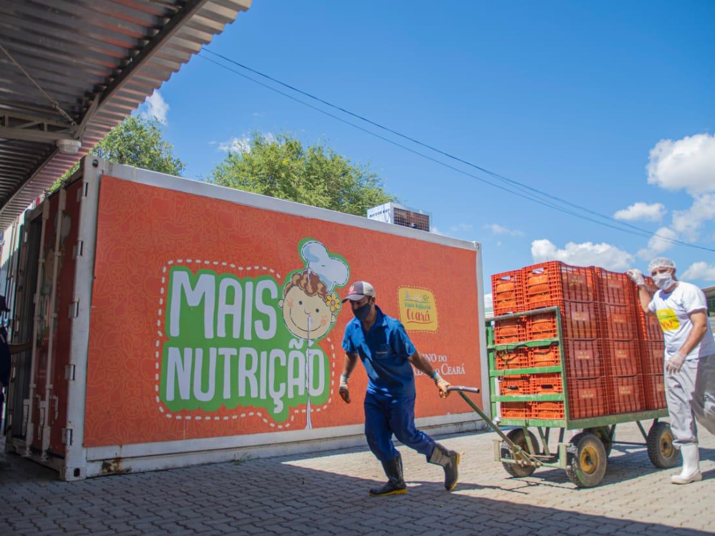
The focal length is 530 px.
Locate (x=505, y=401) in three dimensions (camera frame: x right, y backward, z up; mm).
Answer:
(1665, -5940, -1500)

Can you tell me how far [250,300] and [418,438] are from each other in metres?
3.21

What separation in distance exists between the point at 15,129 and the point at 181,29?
3153 mm

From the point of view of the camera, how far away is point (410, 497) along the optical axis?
194 inches

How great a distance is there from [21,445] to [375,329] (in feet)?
16.9

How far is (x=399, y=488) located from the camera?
4966 millimetres

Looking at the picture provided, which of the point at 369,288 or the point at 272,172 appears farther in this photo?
the point at 272,172

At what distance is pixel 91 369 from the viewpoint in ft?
19.0

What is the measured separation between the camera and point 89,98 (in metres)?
7.43

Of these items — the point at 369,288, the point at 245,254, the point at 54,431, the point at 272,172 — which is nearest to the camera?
the point at 369,288

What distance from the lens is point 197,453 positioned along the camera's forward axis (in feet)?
21.2

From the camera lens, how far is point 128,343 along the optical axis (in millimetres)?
6080

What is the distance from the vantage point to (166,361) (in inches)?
250

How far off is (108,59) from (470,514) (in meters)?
6.49

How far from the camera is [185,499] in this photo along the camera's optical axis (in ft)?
15.9

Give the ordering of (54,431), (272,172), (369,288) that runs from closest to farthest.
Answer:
(369,288) → (54,431) → (272,172)

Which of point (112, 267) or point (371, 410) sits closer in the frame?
point (371, 410)

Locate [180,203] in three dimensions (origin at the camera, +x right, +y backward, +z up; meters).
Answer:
(-2.22, -6.68, 0.81)

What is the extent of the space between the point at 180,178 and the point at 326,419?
391cm

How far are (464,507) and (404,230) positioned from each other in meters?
5.41

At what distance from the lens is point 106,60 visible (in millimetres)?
6580

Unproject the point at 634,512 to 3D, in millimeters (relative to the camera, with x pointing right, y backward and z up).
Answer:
(2237, -4255, -1973)

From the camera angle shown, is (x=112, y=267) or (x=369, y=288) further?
(x=112, y=267)
